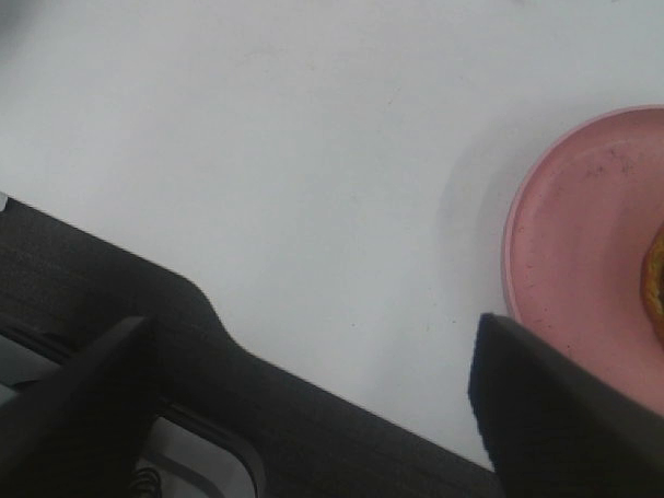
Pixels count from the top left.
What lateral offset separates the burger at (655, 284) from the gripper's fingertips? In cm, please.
19.2 cm right
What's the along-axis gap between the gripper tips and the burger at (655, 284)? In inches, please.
6.5 in
